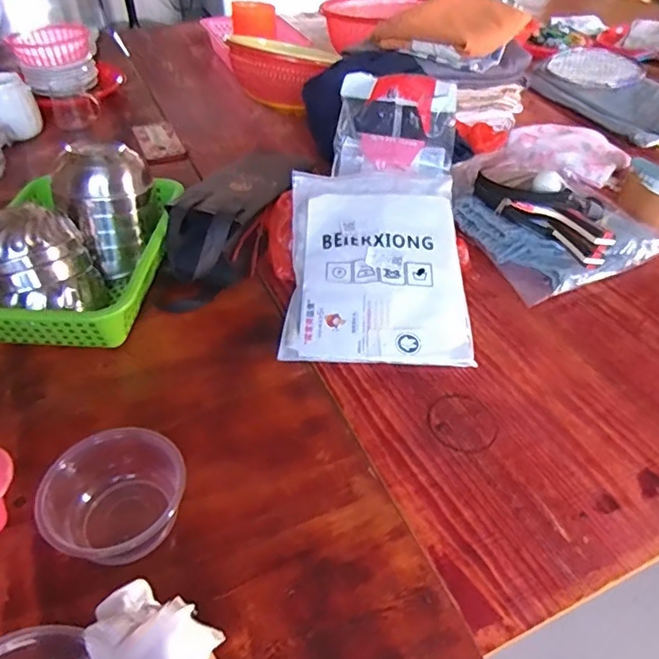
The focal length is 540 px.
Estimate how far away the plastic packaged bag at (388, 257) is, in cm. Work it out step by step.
Edges: (277, 355), (474, 353)
Physical size ≈ 25.8 cm
Size in the image = √((474 - 277)² + (355 - 353)²) = 197 px
Distance from the camera = focal length × physical size / size in the image = 540 × 25.8 / 197 = 70.7 cm
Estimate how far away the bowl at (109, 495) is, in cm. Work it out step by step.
Edges: (35, 496), (183, 495)
Physical size ≈ 12.8 cm
Size in the image = √((183 - 35)² + (496 - 495)²) = 148 px
Distance from the camera = focal length × physical size / size in the image = 540 × 12.8 / 148 = 46.7 cm
